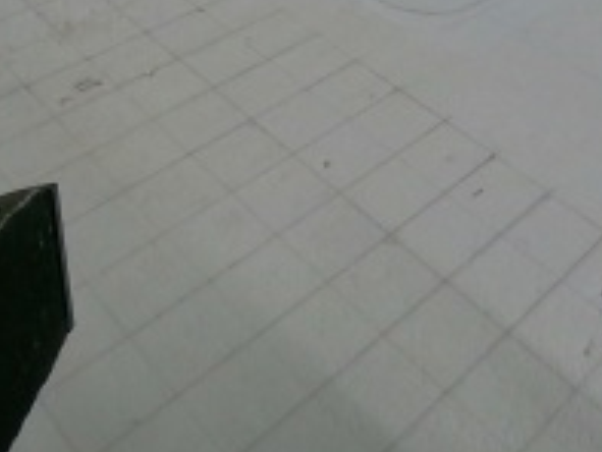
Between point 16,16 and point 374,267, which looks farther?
point 16,16

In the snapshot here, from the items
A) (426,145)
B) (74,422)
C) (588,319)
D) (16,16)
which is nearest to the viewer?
(74,422)

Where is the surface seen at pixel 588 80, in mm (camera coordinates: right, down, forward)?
(99, -50, 231)

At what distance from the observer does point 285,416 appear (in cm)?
14.8

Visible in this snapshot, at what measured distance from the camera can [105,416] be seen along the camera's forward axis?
5.71 inches

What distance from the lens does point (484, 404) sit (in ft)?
0.505

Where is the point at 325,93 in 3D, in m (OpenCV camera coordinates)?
(0.008, -0.044, 0.217)

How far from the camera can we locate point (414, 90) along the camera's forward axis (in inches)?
8.71

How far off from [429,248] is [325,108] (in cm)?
6.0

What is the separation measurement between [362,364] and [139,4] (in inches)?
6.32

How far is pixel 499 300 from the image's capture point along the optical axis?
17.2 centimetres

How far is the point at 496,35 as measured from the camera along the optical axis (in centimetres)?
24.4

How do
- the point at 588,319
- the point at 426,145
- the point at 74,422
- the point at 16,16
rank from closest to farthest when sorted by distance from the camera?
the point at 74,422
the point at 588,319
the point at 426,145
the point at 16,16

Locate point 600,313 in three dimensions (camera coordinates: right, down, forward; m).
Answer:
(0.075, 0.022, 0.172)

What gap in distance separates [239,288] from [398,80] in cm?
9.8

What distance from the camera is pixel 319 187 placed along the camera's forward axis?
19.1cm

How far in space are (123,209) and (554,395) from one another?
0.118 m

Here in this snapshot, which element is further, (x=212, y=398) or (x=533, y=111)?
(x=533, y=111)

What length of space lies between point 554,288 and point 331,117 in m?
0.083

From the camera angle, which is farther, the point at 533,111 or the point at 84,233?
the point at 533,111

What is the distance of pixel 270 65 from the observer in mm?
224

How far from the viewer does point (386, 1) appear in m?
0.253

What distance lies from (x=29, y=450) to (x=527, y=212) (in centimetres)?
14.2
